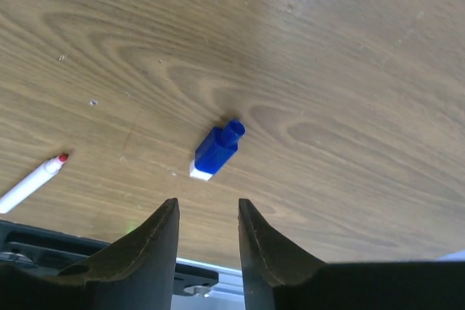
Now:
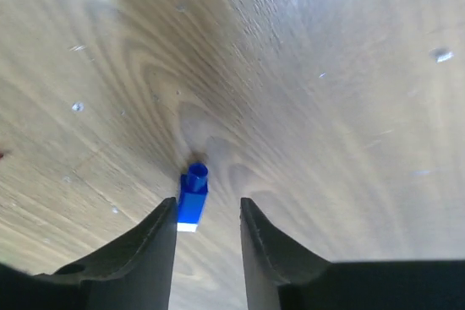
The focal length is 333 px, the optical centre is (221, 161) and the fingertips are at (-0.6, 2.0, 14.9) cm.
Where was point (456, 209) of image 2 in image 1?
out of view
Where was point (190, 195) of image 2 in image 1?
[223, 150]
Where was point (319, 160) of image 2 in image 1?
[346, 76]
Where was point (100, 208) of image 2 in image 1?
[161, 174]
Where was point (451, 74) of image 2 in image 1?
out of view
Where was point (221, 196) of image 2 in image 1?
[257, 139]
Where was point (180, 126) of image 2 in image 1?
[180, 89]
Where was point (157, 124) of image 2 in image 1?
[160, 94]
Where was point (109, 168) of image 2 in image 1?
[147, 142]
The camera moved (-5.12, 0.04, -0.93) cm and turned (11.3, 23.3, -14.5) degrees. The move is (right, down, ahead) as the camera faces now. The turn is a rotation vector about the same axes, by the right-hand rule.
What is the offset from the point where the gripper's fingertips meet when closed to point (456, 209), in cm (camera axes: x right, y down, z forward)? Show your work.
Match in image 1: out of view, so can't triangulate
Estimated depth ~ 20.1 cm
Right of the camera ~ 14.4 cm
Down from the camera ~ 3.0 cm
Offset = (right, down, depth) - fingertips = (14.4, 3.0, 20.1) - (-0.6, 2.0, 14.9) = (15.0, 1.0, 5.2) cm
If I closed now, would that point be between the fingertips? no
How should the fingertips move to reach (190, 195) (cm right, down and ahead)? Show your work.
Match in image 1: (223, 150)
Lens distortion: small
Corrected for the turn = (223, 150) rotated by (-11.3, -23.3, 14.5) degrees = (74, 201)
Shift in x = 74 - 190 = -116 px
Pixels from centre = 74 - 221 = -147 px
Depth = (focal length * move right - pixels from centre * move ahead) / shift = (333 * (-5.12) - (-147) * (-0.93)) / (-116) = (-1704.96 - 136.71) / (-116) = -1841.67 / (-116) = 15.9 cm
Right of the camera = (x - centre x) * depth / focal length = (190 - 221) * 15.9 / 333 = -1.5 cm
Down from the camera = (y - centre y) * depth / focal length = (195 - 161) * 15.9 / 333 = 1.6 cm
Offset = (right, down, depth) - fingertips = (-1.5, 1.6, 15.9) - (-0.6, 2.0, 14.9) = (-0.9, -0.4, 1.0) cm
If I closed now, would that point be between the fingertips? maybe
